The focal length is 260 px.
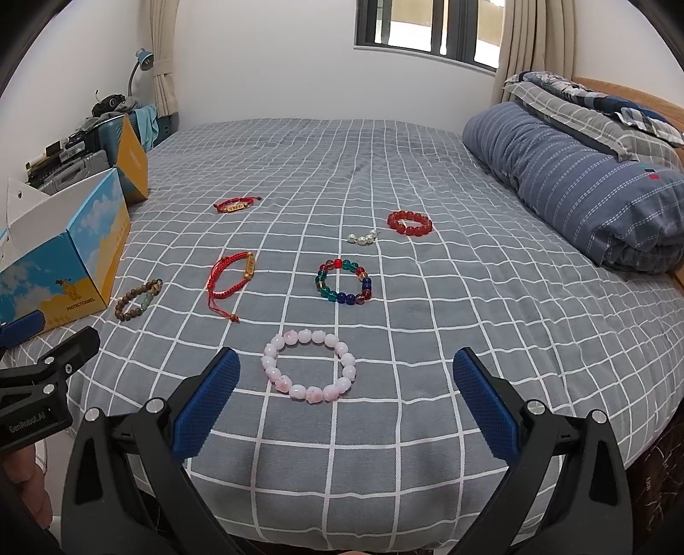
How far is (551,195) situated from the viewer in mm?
424

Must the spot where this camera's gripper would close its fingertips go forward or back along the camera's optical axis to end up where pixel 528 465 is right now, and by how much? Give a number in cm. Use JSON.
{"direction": "back", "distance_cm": 9.0}

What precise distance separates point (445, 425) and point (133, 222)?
576mm

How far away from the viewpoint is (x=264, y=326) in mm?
228

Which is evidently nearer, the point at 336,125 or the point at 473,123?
the point at 473,123

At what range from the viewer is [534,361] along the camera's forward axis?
0.205 meters

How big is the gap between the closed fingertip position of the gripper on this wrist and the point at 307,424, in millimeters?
78

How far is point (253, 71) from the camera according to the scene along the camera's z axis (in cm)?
92.4

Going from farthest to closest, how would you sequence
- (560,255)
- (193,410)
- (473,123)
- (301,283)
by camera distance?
(473,123) > (560,255) > (301,283) > (193,410)

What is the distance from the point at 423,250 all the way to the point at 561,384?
24.3 centimetres

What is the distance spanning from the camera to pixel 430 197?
1.723 feet

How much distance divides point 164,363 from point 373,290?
220 millimetres

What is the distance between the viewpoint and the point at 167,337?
0.664 ft

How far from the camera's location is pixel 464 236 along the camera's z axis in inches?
14.97

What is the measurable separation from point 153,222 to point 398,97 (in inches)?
44.72

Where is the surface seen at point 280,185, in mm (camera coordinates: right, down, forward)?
(-147, -198, 529)

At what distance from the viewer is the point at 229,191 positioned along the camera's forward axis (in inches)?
19.55

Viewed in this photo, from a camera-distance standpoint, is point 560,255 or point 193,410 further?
point 560,255

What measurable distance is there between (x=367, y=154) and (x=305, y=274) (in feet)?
2.159

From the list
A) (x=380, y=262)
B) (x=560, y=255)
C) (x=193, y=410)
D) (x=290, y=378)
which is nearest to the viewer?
(x=193, y=410)

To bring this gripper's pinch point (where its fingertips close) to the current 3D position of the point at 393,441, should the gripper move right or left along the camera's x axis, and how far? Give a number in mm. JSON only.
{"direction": "right", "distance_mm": 30}

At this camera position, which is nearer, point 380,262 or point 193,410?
point 193,410

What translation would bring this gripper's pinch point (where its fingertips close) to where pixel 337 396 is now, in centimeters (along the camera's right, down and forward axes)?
(-0.9, 4.9, 4.7)

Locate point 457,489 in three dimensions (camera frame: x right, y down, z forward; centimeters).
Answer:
(7.4, 14.5, 12.5)

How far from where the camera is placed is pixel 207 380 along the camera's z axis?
0.080 meters

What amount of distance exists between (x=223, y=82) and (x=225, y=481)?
1.507 metres

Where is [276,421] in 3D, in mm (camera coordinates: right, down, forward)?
(-51, 100, 159)
